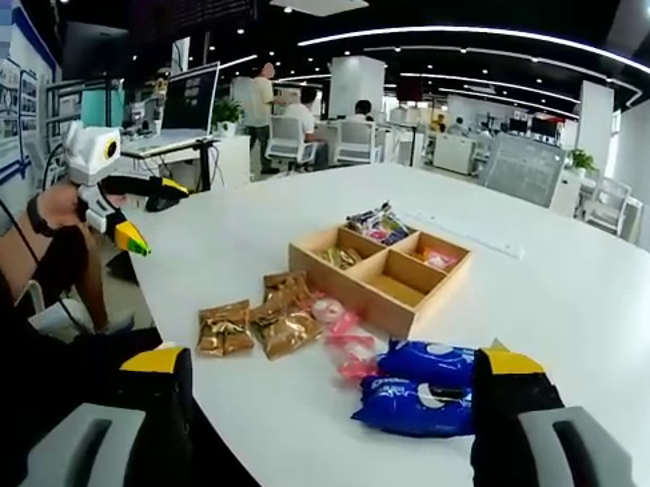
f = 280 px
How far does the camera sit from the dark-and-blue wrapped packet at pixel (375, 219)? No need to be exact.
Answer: 45 centimetres
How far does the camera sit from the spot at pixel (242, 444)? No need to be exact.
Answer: 18 centimetres
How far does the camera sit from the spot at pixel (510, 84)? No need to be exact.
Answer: 438 centimetres
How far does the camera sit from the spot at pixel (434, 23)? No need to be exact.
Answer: 297 centimetres
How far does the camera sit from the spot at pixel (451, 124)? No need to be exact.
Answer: 499 centimetres
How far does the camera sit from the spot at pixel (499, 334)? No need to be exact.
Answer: 30 centimetres
